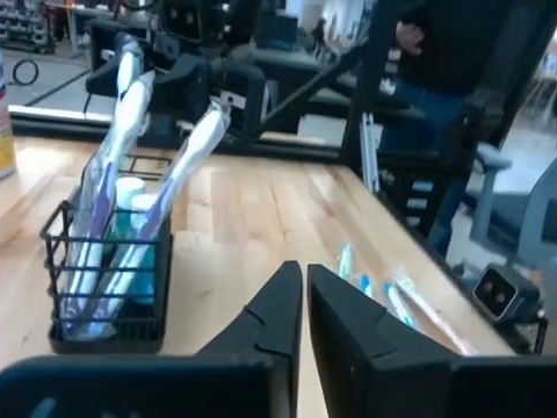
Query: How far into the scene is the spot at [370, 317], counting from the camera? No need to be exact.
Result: 7 cm
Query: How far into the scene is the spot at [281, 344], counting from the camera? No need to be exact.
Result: 6 cm
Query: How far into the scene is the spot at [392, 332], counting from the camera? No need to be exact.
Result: 7 cm
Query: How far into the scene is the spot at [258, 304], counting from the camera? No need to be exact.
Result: 8 cm
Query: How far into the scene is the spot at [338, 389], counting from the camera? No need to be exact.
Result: 8 cm
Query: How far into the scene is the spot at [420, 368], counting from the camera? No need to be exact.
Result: 4 cm
